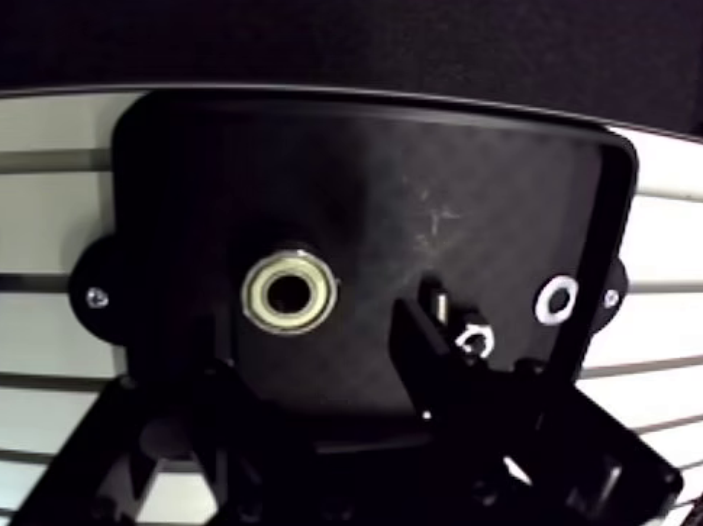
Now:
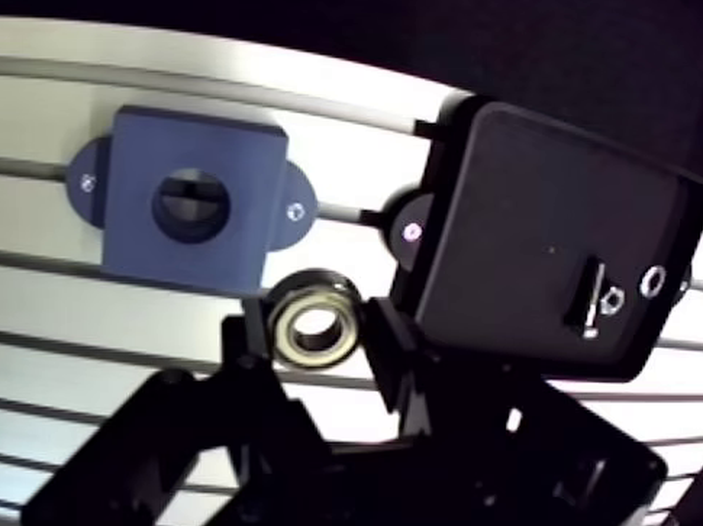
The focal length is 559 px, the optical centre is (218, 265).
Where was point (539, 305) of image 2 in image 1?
[353, 359]
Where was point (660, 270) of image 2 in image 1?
[567, 282]
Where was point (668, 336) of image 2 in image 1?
[608, 361]
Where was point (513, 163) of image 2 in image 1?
[237, 175]
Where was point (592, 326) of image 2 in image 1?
hidden
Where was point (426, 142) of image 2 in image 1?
[92, 176]
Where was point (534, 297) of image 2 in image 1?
[339, 351]
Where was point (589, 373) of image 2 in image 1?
hidden
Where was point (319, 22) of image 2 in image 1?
out of view
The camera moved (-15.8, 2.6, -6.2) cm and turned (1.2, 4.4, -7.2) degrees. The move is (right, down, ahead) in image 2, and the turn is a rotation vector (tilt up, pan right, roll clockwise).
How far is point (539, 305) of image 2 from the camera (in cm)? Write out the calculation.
In image 1: (353, 359)
Lens distortion: too large to triangulate
Depth: about 29.1 cm
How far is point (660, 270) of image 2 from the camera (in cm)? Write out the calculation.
In image 1: (567, 282)
Lens distortion: too large to triangulate
Depth: about 27.9 cm
